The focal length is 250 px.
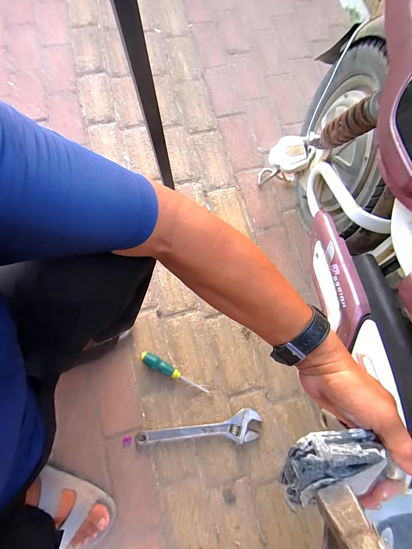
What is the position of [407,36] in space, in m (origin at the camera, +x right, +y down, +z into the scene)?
(0.196, -0.232, 0.239)

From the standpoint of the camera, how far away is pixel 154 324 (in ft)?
2.081

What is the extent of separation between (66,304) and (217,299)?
20.5 centimetres

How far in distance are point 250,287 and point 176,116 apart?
0.759 m

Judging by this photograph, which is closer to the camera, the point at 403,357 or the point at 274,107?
the point at 403,357

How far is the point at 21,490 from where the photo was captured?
317mm

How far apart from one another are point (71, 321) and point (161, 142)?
1.130 feet

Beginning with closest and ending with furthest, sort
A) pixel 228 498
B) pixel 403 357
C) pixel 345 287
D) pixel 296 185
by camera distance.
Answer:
1. pixel 403 357
2. pixel 345 287
3. pixel 228 498
4. pixel 296 185

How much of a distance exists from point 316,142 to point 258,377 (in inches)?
20.83

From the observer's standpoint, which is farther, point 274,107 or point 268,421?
point 274,107

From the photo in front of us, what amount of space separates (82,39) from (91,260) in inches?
38.80

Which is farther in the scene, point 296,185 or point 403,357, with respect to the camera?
point 296,185

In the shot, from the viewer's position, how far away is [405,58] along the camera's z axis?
0.828 feet

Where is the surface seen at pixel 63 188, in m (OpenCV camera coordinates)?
(-0.101, -0.061, 0.174)

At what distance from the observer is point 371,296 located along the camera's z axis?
1.139 ft

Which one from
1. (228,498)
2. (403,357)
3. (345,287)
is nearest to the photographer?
(403,357)

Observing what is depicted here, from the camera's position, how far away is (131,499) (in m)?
0.552

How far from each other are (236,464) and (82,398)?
400mm

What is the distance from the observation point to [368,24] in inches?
16.31

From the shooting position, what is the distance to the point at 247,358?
2.051 ft

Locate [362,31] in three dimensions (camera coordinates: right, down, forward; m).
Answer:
(0.262, -0.407, 0.411)

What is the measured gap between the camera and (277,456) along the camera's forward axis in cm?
58.3

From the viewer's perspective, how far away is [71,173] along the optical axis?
177 millimetres
